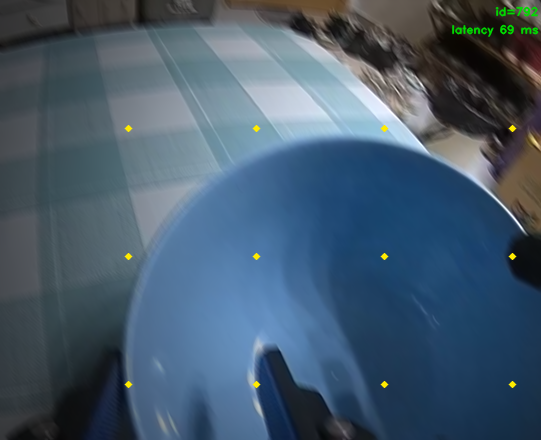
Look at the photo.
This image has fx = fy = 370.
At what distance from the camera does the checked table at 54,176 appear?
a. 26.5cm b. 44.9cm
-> a
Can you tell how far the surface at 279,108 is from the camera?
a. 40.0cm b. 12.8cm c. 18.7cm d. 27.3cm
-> a
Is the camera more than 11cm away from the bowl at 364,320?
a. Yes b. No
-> a
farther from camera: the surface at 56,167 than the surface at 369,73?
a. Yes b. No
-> b
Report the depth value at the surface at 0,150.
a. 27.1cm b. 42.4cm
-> a
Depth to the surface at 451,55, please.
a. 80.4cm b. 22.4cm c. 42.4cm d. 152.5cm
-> d
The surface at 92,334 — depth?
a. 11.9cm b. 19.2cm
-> b
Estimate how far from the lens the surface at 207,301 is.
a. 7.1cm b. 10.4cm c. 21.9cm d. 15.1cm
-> d
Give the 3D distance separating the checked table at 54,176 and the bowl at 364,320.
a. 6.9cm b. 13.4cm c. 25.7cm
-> c
